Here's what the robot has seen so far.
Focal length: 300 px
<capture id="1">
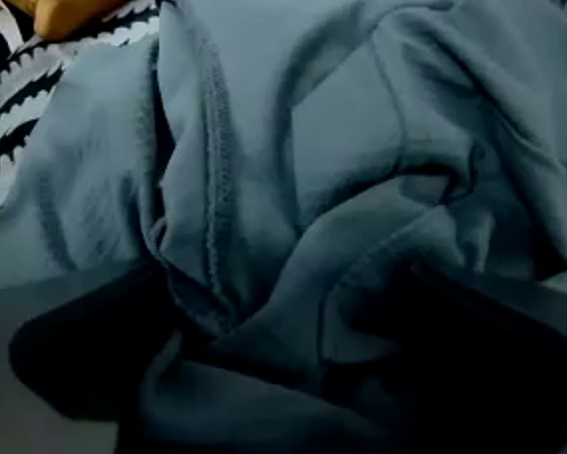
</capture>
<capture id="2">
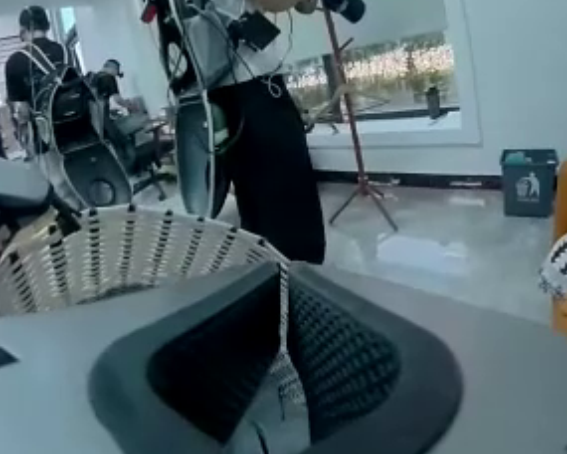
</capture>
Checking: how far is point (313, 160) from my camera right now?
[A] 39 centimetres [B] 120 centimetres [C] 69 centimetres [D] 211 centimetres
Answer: [D] 211 centimetres
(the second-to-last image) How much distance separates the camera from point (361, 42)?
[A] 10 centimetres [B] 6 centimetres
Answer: [A] 10 centimetres
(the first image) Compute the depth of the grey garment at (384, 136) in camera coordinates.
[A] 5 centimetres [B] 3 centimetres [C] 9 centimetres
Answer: [C] 9 centimetres
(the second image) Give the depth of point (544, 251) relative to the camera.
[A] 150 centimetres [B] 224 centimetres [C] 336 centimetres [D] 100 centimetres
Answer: [D] 100 centimetres
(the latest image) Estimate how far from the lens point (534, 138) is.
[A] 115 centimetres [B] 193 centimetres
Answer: [A] 115 centimetres
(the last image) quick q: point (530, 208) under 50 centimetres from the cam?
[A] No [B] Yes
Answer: [A] No
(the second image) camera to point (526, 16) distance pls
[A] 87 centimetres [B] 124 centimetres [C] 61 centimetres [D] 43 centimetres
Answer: [A] 87 centimetres
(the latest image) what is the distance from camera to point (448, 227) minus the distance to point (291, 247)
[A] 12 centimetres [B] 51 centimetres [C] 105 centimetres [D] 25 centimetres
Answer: [D] 25 centimetres
